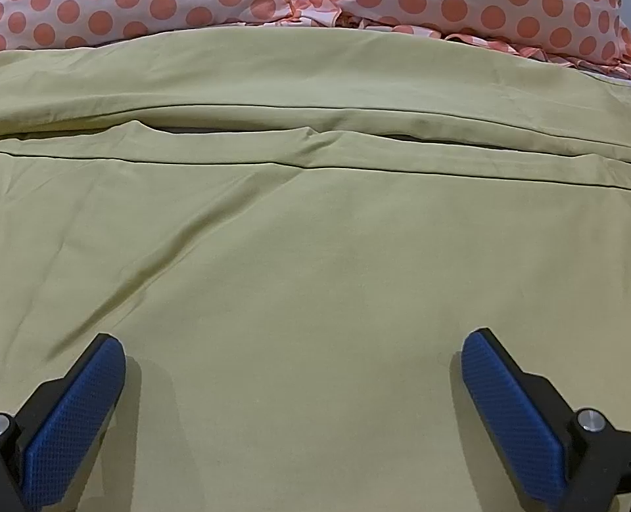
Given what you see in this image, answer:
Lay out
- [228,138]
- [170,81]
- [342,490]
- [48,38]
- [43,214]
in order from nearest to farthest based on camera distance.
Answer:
[342,490] < [43,214] < [228,138] < [170,81] < [48,38]

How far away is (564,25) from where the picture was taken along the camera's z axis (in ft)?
1.062

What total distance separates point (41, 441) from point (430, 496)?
3.58 inches

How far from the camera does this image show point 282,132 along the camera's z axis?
7.80 inches

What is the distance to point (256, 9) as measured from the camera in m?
0.361

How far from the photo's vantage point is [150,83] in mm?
239

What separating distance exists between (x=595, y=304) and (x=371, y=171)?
0.373ft

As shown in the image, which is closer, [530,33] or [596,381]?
[596,381]

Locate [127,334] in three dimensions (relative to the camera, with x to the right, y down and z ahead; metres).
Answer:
(-0.059, 0.026, 0.118)

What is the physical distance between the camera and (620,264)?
145 mm

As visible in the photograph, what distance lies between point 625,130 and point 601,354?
225mm

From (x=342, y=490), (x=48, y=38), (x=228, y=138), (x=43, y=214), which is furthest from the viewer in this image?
(x=48, y=38)

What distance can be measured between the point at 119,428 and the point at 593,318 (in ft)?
0.536

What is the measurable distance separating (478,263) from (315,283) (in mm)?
62

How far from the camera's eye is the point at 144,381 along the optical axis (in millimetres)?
108

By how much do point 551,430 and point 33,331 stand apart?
151 mm

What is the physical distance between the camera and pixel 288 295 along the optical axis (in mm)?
133

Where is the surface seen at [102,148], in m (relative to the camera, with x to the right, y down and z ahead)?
(-0.113, -0.056, 0.190)

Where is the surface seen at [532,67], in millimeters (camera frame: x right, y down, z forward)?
(193, -160, 290)

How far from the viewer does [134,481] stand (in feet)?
0.286

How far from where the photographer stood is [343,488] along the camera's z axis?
0.298ft

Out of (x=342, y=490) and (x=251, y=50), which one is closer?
(x=342, y=490)

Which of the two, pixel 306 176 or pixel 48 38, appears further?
pixel 48 38
